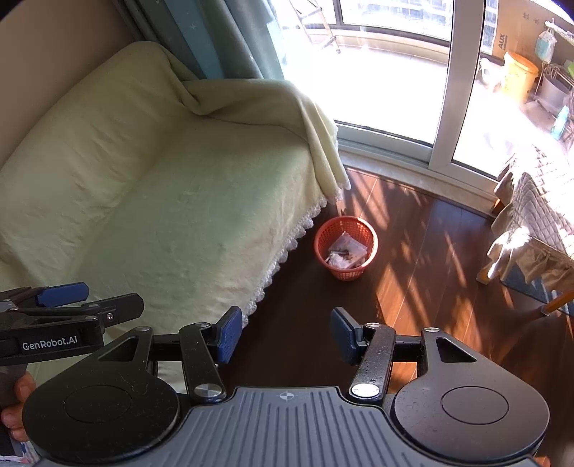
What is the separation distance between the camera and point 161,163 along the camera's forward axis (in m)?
0.892

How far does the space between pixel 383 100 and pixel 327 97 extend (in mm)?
287

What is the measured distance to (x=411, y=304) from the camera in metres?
0.916

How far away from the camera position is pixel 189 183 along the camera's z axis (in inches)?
31.94

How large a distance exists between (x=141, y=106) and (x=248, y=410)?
1.060 meters

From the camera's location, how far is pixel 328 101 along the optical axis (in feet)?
3.865

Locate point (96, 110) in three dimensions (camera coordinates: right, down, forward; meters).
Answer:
(-0.657, -0.472, 0.658)

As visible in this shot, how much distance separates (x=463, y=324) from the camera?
32.55 inches

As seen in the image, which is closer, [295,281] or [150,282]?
[150,282]

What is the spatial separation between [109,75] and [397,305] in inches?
53.78

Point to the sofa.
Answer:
(161,186)

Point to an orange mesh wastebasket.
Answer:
(346, 248)

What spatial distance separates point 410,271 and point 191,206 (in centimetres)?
83.3

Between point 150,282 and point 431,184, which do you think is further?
point 431,184

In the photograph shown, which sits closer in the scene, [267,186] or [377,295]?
[267,186]

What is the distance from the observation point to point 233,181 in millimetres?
787

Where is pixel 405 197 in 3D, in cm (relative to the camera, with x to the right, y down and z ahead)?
(54.0, -22.2, 110.9)

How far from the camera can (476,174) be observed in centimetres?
94.5

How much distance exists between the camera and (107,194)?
813 millimetres
